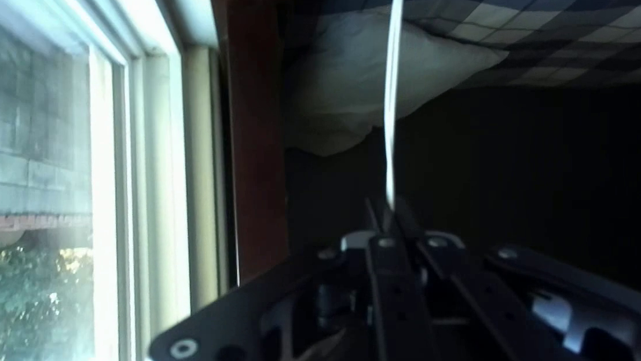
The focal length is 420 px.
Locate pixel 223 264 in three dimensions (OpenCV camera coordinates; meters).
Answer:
(-0.122, 0.105, 0.528)

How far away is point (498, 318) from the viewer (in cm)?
8.8

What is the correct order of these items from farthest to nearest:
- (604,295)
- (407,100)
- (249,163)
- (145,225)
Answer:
(407,100) → (145,225) → (249,163) → (604,295)

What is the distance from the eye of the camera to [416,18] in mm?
908

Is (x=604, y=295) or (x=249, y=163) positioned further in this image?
(x=249, y=163)

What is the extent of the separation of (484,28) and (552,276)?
38.13 inches

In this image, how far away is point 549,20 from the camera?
3.021 ft

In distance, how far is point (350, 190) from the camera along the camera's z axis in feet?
4.674

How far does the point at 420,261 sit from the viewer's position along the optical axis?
0.122 m

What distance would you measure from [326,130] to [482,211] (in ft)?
1.939

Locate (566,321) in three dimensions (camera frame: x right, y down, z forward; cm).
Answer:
(6.0, 3.5, 10.7)

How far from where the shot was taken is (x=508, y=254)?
0.119 metres

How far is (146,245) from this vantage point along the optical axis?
19.93 inches

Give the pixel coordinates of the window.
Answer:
[103, 200]

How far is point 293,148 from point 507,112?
728 millimetres

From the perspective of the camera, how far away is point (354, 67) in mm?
975

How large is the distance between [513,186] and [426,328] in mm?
1506

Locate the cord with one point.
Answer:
[392, 102]

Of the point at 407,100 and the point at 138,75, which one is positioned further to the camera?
the point at 407,100
